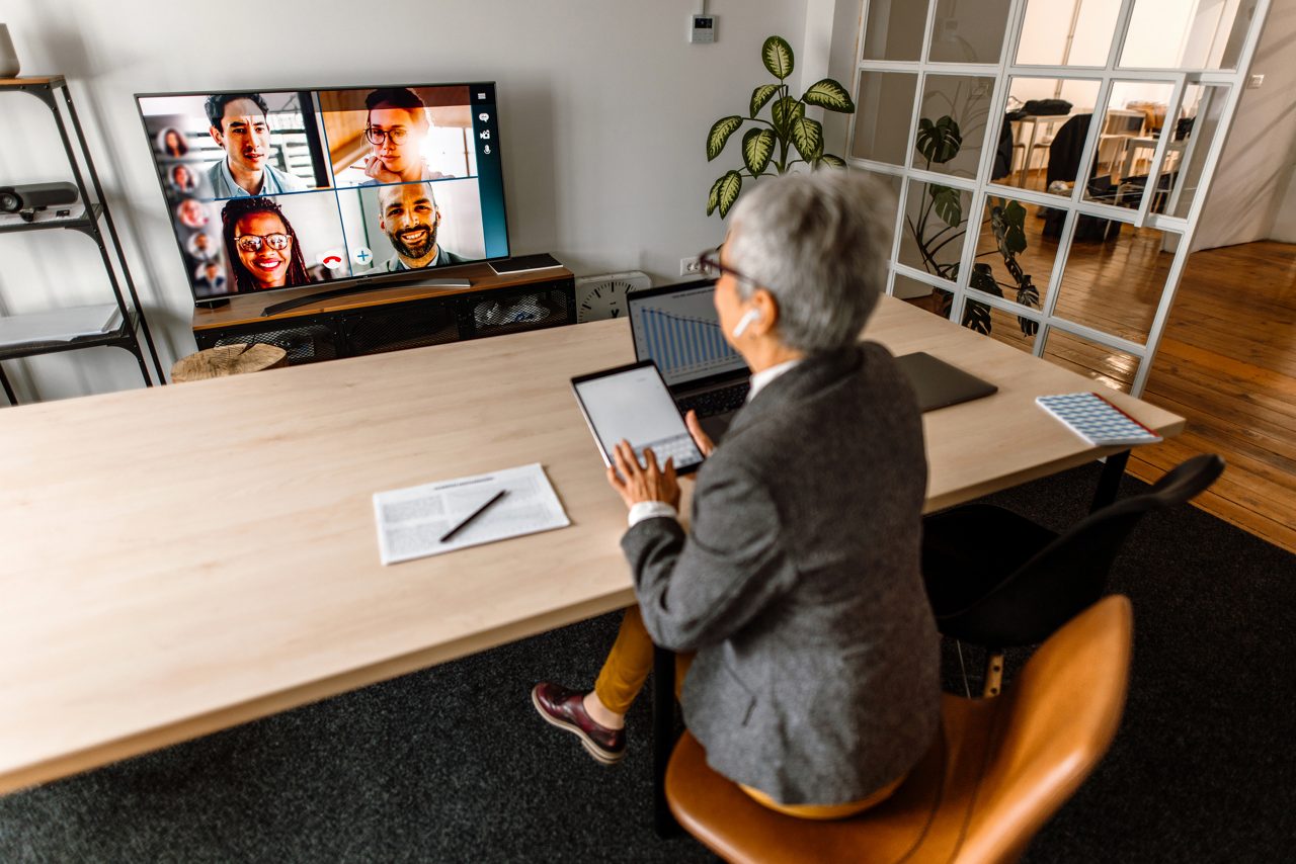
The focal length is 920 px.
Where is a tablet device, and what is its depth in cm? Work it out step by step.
Position in the image: (635, 415)
Edges: (577, 375), (702, 462)
Size in the image = √((702 − 577)² + (462 − 375)²) = 152 px
True size ≈ 24.0 cm
Depth = focal length × true size / size in the image = 920 × 24.0 / 152 = 145.3 cm
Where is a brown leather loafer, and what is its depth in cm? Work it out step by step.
Position in the image: (578, 721)
Edges: (533, 687), (621, 757)
Size in the image = √((621 − 533)² + (757 − 687)²) = 112 px
True size ≈ 20.0 cm
Depth = focal length × true size / size in the image = 920 × 20.0 / 112 = 164.3 cm
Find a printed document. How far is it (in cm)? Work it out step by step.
Position in the image: (457, 502)
Edges: (379, 527), (558, 497)
Size in the image = √((558 − 379)² + (527 − 497)²) = 181 px
True size ≈ 25.9 cm
Depth = focal length × true size / size in the image = 920 × 25.9 / 181 = 131.6 cm
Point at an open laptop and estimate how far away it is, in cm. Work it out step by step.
Position in the image: (690, 350)
Edges: (653, 287), (729, 424)
Size in the image = √((729 − 653)² + (424 − 287)²) = 157 px
True size ≈ 27.0 cm
Depth = focal length × true size / size in the image = 920 × 27.0 / 157 = 158.2 cm
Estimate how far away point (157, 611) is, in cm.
113.6
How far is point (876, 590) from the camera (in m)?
0.984
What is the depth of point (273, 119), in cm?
255.9
